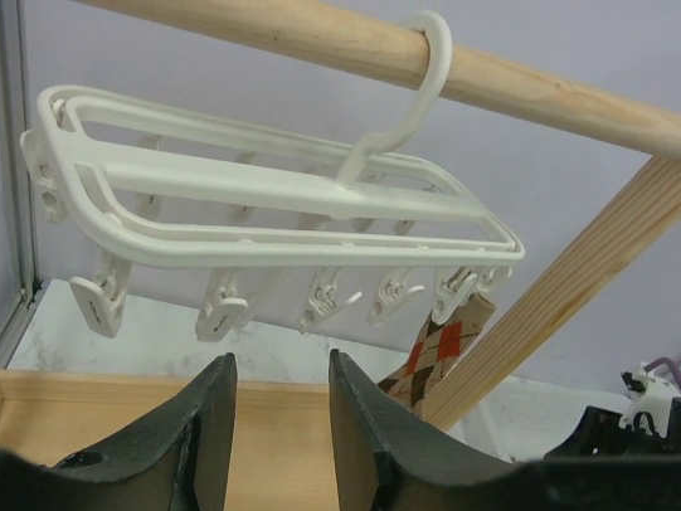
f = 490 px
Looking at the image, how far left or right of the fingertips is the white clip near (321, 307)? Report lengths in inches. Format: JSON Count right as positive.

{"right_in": 1.0}

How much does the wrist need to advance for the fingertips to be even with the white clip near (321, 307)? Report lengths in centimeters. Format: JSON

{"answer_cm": 11.4}

